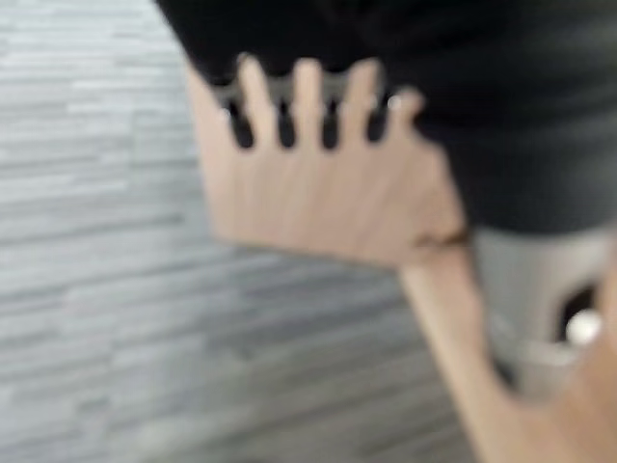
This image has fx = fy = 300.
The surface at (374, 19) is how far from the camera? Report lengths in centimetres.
6.2 cm.
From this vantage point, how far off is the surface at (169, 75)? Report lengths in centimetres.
88.6 cm.
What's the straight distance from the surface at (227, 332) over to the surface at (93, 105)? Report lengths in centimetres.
71.1 cm.
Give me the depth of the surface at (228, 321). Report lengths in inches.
18.9 in.
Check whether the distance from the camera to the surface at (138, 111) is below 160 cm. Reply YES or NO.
YES.
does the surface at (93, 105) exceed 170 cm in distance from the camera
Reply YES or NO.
NO.
